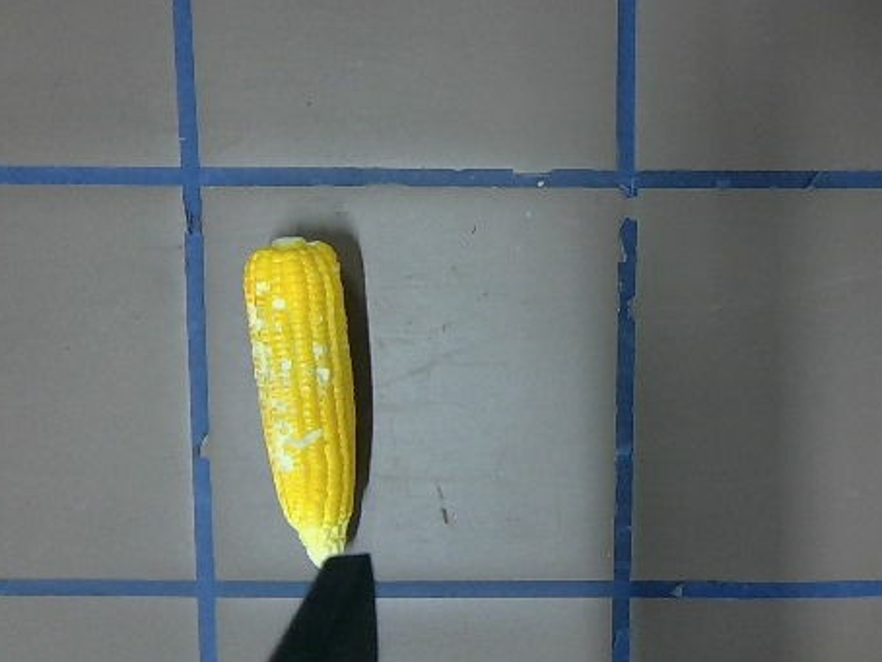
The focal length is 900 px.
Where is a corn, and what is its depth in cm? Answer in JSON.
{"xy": [292, 286], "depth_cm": 45.8}
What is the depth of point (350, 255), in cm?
49.8
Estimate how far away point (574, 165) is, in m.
0.493
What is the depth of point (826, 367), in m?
0.509
